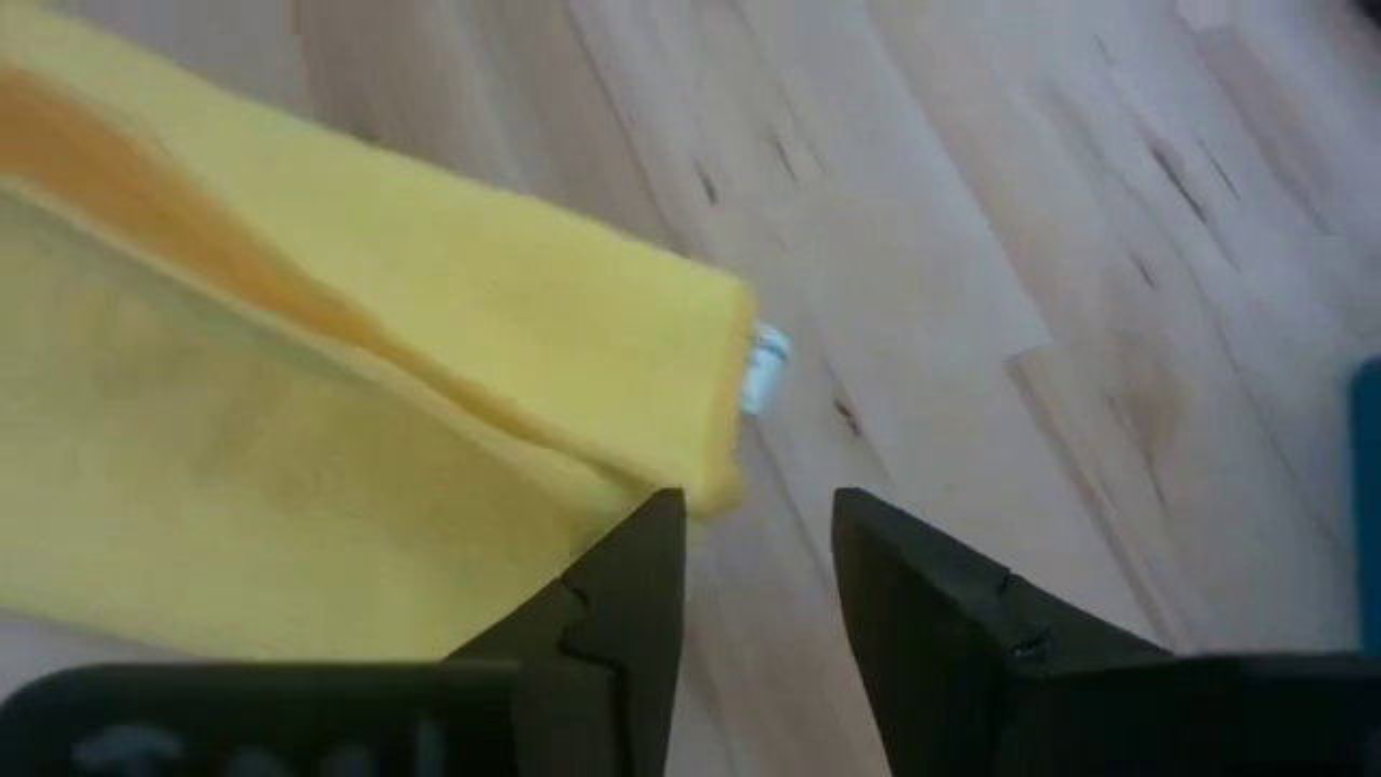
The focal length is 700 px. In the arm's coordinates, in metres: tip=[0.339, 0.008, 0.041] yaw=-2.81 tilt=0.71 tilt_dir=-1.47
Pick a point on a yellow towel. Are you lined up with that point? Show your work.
Yellow towel: pixel (361, 378)
Where the gripper would land, going straight down: (692, 549)
Gap right in the image ≈ -0.075 m
Gap up in the image ≈ 0.033 m
Image right, in the arm's axes = (cos(yaw), sin(yaw)) = (cos(-2.81), sin(-2.81)) = (-0.946, -0.326)
Image up, in the arm's axes = (-sin(yaw), cos(yaw)) = (0.326, -0.946)
Move = gap right · image right + gap up · image up = -0.075 · (-0.946, -0.326) + 0.033 · (0.326, -0.946) = (0.082, -0.007) m
New position = tip + move = (0.339, 0.008) + (0.082, -0.007) = (0.421, 0.001) m
Distance to move = √(0.082² + (-0.007)²) = 0.082 m
Lined up (within 0.02 m)? 0.082 ≥ 0.02, so no
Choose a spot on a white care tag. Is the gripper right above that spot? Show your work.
White care tag: pixel (769, 357)
Where the gripper would land, going straight down: (692, 549)
Gap right in the image ≈ 0.020 m
Gap up in the image ≈ 0.050 m
Image right, in the arm's axes = (cos(yaw), sin(yaw)) = (cos(-2.81), sin(-2.81)) = (-0.946, -0.326)
Image up, in the arm's axes = (-sin(yaw), cos(yaw)) = (0.326, -0.946)
Move = gap right · image right + gap up · image up = 0.020 · (-0.946, -0.326) + 0.050 · (0.326, -0.946) = (-0.003, -0.054) m
New position = tip + move = (0.339, 0.008) + (-0.003, -0.054) = (0.336, -0.046) m
Distance to move = √((-0.003)² + (-0.054)²) = 0.054 m
Lined up (within 0.02 m)? 0.054 ≥ 0.02, so no
